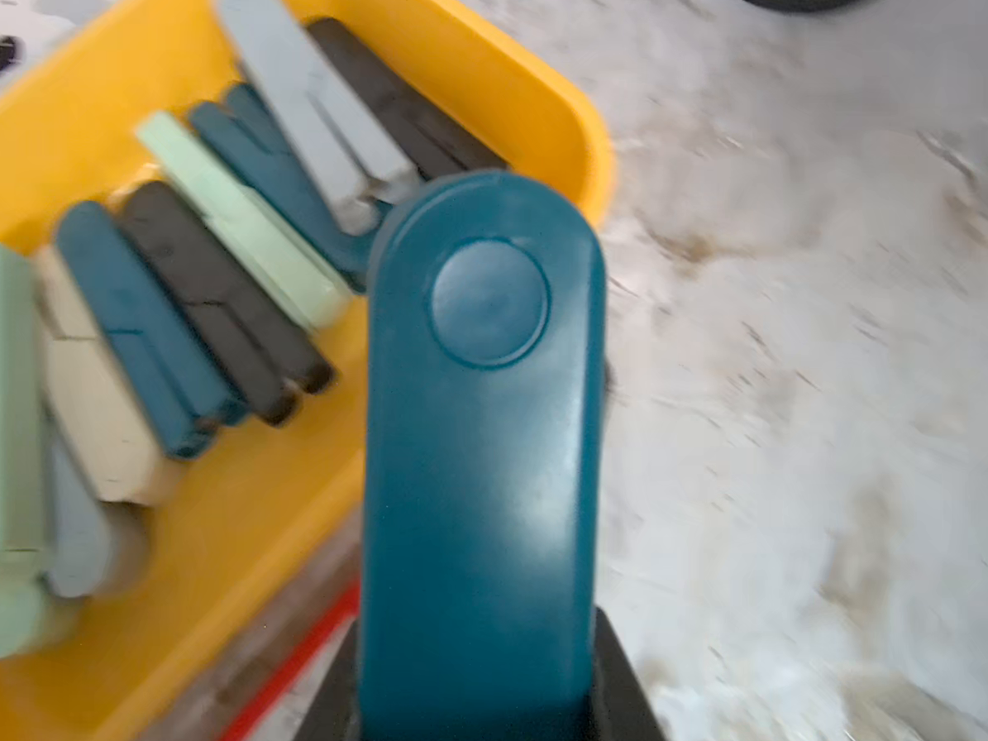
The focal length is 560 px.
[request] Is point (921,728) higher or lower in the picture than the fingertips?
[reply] lower
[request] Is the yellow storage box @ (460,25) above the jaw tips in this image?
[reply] yes
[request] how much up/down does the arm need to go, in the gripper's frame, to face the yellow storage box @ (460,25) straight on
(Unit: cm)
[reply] up: 8.9 cm
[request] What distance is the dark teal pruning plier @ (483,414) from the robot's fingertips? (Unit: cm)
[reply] ~4.8 cm
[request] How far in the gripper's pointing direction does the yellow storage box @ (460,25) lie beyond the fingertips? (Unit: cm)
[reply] ~20.9 cm
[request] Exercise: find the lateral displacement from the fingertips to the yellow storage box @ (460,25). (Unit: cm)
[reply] right: 0.2 cm
